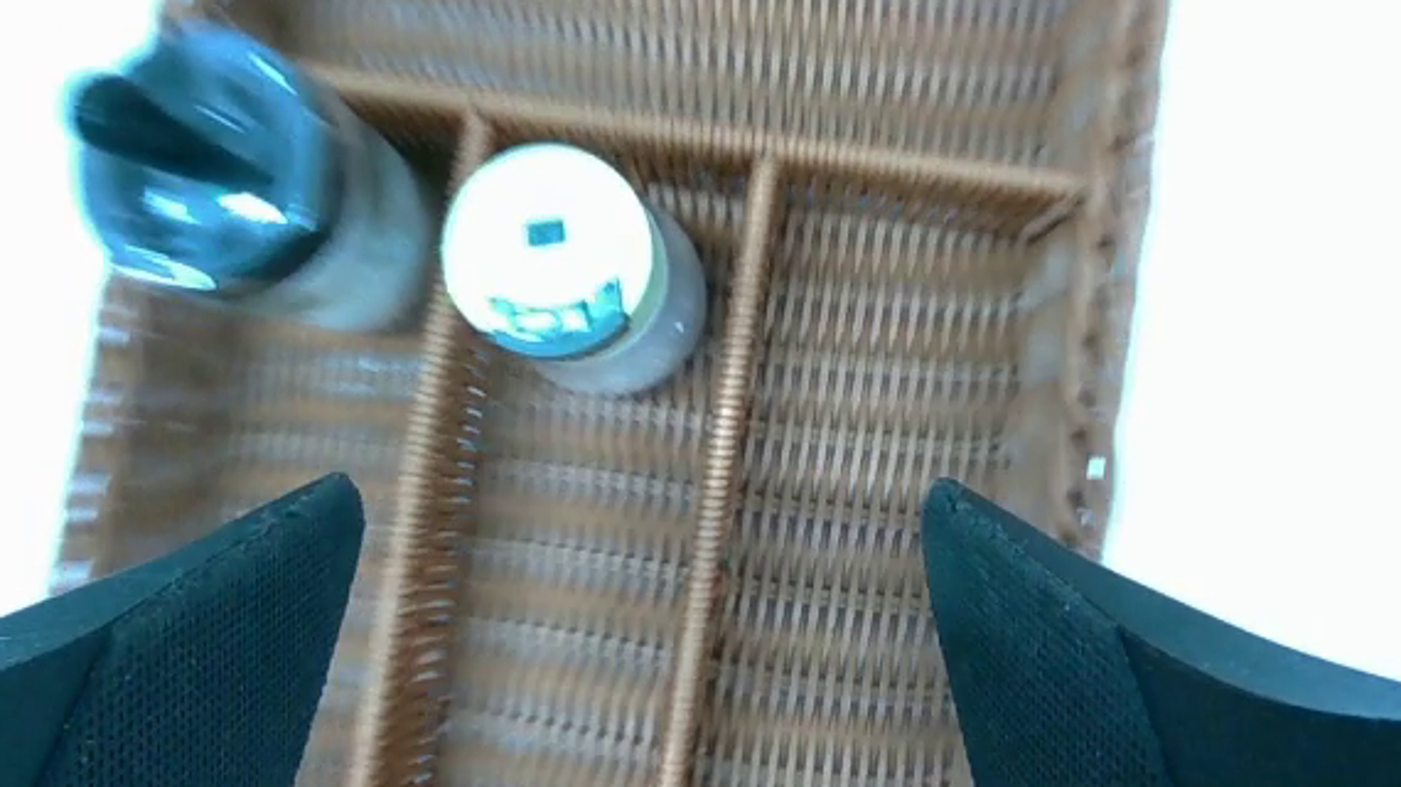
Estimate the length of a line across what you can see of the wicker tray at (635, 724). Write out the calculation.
Real size ~ 28.8 cm
Edges: (101, 317), (1111, 421)
Size in the image = sqrt((1111 - 101)**2 + (421 - 317)**2) = 1015 px
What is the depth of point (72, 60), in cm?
35.0
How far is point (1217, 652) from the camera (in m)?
0.080
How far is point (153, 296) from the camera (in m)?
0.288
